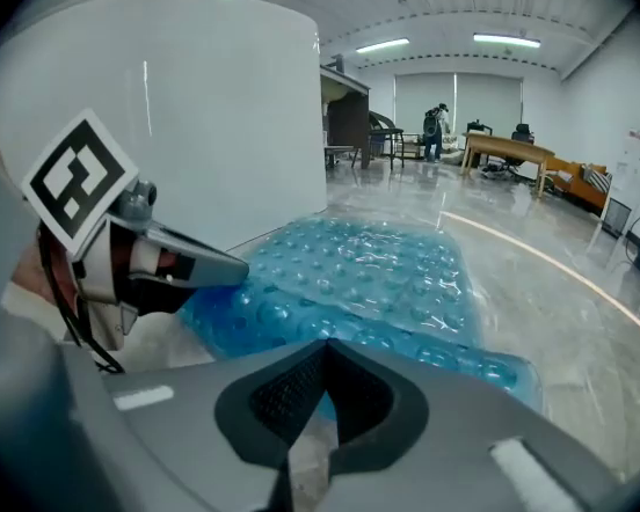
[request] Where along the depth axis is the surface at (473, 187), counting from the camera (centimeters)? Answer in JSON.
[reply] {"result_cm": 89.6}
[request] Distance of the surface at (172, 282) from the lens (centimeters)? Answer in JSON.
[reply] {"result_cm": 11.1}
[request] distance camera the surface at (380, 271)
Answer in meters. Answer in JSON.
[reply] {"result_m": 0.263}
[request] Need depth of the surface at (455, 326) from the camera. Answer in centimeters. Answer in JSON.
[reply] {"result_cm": 16.5}
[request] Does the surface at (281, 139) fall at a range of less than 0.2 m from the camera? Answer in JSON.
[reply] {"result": false}
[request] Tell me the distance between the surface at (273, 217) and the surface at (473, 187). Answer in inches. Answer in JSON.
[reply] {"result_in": 51.0}
